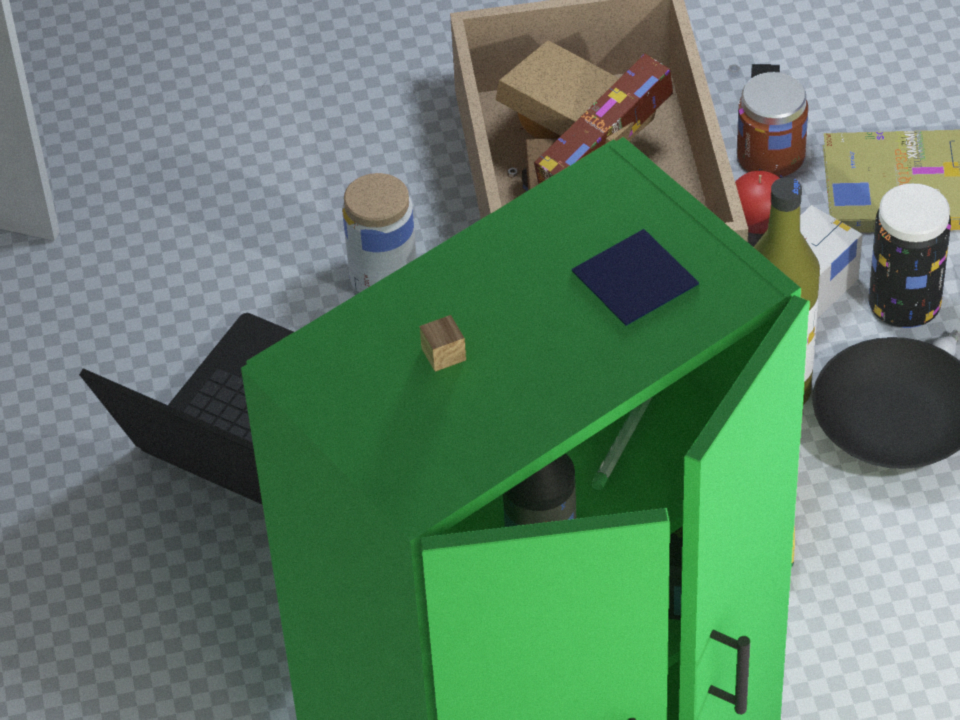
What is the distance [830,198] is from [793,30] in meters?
0.289

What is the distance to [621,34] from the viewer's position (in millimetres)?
3347

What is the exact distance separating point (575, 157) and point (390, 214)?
218 millimetres

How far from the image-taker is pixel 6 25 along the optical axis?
301.3 cm

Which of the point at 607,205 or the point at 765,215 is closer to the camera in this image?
the point at 607,205

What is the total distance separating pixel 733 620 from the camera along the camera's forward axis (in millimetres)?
2522

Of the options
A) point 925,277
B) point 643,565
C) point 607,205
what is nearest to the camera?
point 643,565

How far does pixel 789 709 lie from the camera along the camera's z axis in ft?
9.294

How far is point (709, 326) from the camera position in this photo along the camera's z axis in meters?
2.343

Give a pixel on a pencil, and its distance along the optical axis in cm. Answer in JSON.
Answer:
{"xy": [619, 445], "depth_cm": 251.0}

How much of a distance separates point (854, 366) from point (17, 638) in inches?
35.52

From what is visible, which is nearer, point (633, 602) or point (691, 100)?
point (633, 602)

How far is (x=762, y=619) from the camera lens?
2610 mm

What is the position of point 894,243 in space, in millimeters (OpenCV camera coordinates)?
(426, -120, 3037)

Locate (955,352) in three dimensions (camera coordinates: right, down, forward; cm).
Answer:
(50.0, -0.8, 311.1)

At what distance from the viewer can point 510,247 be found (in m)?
2.406

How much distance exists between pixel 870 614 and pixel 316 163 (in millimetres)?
851

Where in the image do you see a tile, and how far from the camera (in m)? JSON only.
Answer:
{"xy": [635, 277], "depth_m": 2.377}

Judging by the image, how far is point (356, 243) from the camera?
3127mm
